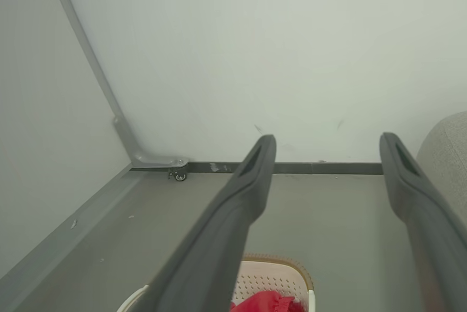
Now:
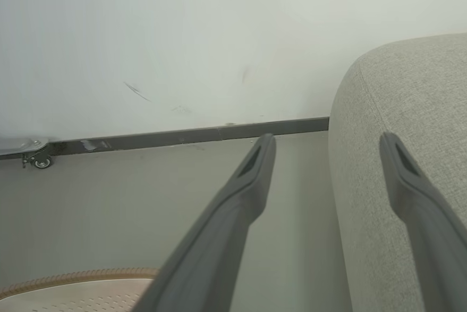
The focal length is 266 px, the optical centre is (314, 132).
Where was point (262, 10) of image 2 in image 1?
[361, 78]
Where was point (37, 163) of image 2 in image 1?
[177, 177]
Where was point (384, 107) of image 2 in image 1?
[465, 159]
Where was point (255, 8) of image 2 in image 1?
[357, 76]
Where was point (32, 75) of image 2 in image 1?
[191, 113]
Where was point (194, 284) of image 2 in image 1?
on the gripper
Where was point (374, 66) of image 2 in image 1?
[456, 129]
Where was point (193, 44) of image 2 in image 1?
[306, 99]
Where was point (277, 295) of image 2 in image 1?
[361, 305]
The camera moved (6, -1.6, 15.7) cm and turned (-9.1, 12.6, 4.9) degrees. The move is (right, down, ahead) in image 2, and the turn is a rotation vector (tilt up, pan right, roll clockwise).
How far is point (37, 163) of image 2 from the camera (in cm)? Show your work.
Match in image 1: (177, 177)
Lens distortion: too large to triangulate
Depth by eye ≈ 67.3 cm
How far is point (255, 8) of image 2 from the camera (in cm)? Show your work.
Match in image 1: (357, 76)
Lens distortion: small
Without the rotation = (357, 76) rotated by (9.1, -12.6, -4.9) degrees = (292, 29)
Disparity in x = 292 - 255 = 37 px
Pixels from centre = 292 - 314 = -22 px
Depth = (focal length · move right - pixels from centre · move ahead) / disparity = (266 · 6 - (-22) · 15.7) / 37 = (1596 - (-345.4)) / 37 = 1941.4 / 37 = 52.5 cm
